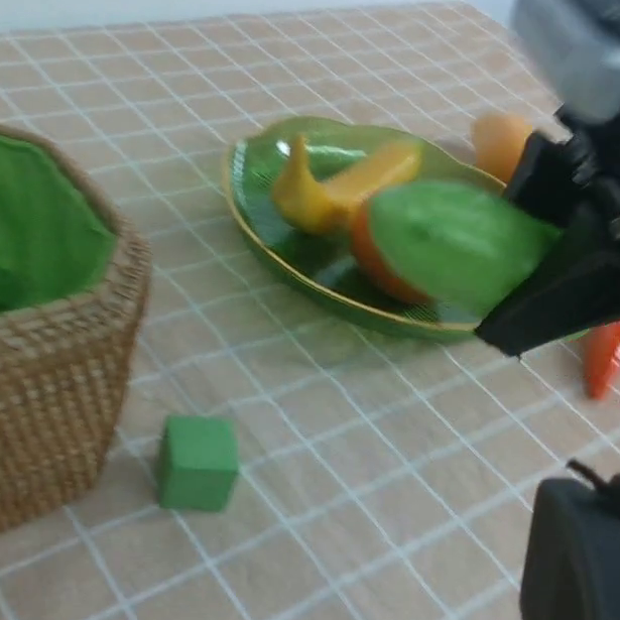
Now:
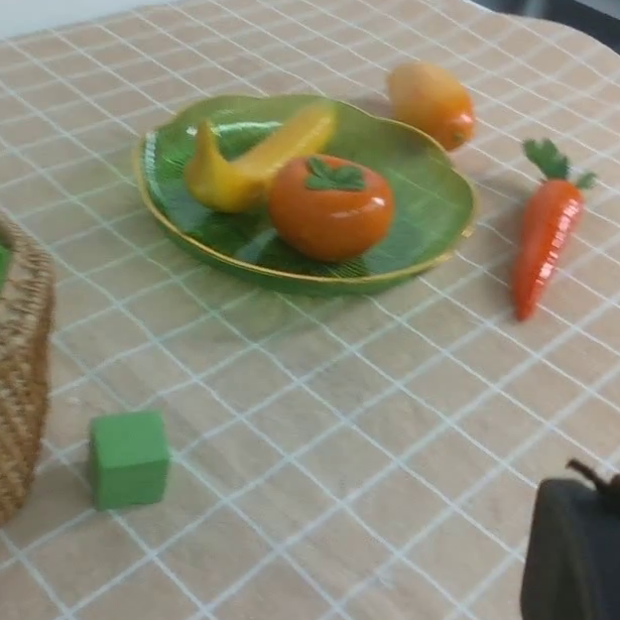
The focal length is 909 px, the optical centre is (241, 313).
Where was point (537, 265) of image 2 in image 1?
[614, 344]
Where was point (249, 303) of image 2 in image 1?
[322, 330]
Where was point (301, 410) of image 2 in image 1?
[367, 448]
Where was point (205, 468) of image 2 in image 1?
[268, 487]
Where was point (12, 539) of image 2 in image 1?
[78, 519]
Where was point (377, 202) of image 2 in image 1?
hidden
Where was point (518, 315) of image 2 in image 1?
[590, 393]
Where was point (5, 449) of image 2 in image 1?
[88, 428]
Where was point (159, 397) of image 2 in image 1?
[229, 407]
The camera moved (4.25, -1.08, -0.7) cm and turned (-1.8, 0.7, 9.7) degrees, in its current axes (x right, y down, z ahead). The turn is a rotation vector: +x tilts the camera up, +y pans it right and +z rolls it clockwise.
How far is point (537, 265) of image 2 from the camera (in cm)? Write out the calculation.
In image 1: (614, 344)
Lens distortion: small
Corrected for the turn = (614, 344) rotated by (1.8, -0.7, -9.7) degrees = (599, 253)
Parallax in x = 599 - 537 = 62 px
Pixels from centre = 599 - 241 = 358 px
Depth = (focal length × move right - pixels from centre × move ahead) / parallax = (909 × 4.25 - 358 × (-0.7)) / 62 = (3863.25 - (-250.6)) / 62 = 4113.85 / 62 = 66.4 cm
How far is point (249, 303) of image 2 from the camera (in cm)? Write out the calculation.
In image 1: (322, 330)
Lens distortion: small
Corrected for the turn = (322, 330) rotated by (1.8, -0.7, -9.7) degrees = (310, 289)
Parallax in x = 310 - 249 = 61 px
Pixels from centre = 310 - 241 = 69 px
Depth = (focal length × move right - pixels from centre × move ahead) / parallax = (909 × 4.25 - 69 × (-0.7)) / 61 = (3863.25 - (-48.3)) / 61 = 3911.55 / 61 = 64.1 cm
